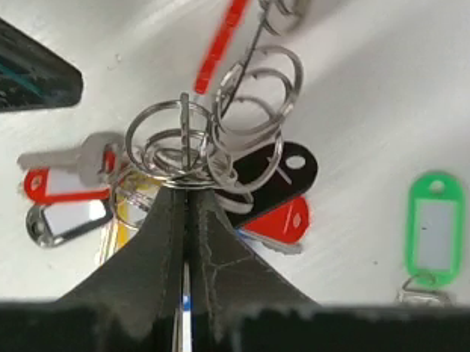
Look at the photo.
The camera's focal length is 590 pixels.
Which is horizontally closer to the right edge of the image, the green-tagged key located at (435, 195) or the red-tagged key located at (284, 224)?
The green-tagged key
If you flipped this picture across its vertical axis, on which side of the red-tagged key located at (284, 224) would the green-tagged key located at (435, 195) be: left or right?
Left
